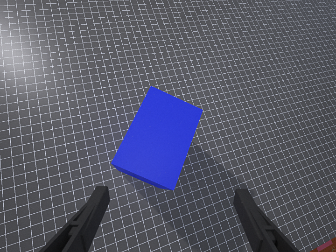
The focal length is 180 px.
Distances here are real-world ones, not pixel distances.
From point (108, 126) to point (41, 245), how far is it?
15.7cm

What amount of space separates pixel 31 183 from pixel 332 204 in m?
0.440

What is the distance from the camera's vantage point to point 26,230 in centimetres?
20.5

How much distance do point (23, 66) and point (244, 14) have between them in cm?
42.3

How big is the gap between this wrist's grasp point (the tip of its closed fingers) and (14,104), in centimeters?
26.1

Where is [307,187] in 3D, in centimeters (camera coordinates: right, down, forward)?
(22.4, 9.9, 29.0)

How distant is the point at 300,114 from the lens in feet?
1.091

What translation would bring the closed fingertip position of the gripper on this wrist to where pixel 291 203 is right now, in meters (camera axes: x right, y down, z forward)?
(0.189, 0.079, 0.173)

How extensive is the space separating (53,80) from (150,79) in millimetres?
143

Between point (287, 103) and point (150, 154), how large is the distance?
0.301 metres

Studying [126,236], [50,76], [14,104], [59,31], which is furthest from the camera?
[59,31]

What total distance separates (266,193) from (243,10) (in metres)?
0.373

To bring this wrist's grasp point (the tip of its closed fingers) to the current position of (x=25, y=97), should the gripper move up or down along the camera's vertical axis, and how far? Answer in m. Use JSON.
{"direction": "up", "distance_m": 0.079}

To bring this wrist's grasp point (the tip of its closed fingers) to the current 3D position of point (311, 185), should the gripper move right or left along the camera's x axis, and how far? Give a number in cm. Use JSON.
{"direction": "right", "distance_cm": 23.2}

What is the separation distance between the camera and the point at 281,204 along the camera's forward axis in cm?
27.3

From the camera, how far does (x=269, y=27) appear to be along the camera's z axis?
39.0 cm

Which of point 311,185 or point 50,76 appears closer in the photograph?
point 50,76

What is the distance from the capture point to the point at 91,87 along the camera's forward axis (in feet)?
0.891

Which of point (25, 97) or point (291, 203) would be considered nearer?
point (25, 97)

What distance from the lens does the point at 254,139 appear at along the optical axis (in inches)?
11.75

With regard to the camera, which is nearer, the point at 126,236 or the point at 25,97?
the point at 126,236

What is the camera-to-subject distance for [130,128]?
0.172 meters

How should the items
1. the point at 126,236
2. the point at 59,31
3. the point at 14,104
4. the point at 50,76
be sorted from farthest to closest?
the point at 59,31 → the point at 50,76 → the point at 14,104 → the point at 126,236

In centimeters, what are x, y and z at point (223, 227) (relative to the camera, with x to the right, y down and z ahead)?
(7.7, 13.9, 24.7)

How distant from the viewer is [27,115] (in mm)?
242

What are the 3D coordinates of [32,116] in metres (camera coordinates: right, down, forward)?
(-0.183, -0.013, 0.243)

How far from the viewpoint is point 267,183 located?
0.914 feet
